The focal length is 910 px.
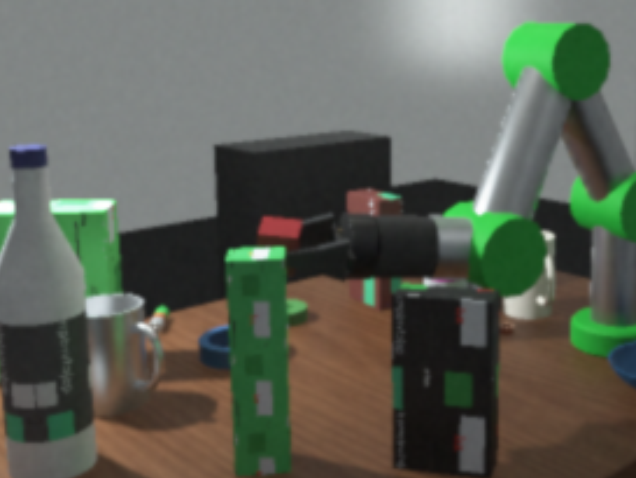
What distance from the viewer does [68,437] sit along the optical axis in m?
0.883

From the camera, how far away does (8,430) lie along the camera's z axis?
2.908ft

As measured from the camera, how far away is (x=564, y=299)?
1.328 metres

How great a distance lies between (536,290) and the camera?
124.1 centimetres

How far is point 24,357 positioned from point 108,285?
24.8 cm

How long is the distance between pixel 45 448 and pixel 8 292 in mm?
147

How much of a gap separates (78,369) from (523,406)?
45.2 centimetres

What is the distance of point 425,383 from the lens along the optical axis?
833mm

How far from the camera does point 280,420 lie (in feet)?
2.820

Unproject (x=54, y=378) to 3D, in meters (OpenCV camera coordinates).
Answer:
(-0.228, 0.123, 0.865)

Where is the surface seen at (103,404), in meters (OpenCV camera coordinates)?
(-0.219, 0.172, 1.016)

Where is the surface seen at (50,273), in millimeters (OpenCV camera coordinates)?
(-229, 29, 847)

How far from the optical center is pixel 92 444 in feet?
2.985

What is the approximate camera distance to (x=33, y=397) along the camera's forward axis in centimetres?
86.5

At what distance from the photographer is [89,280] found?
109.8cm
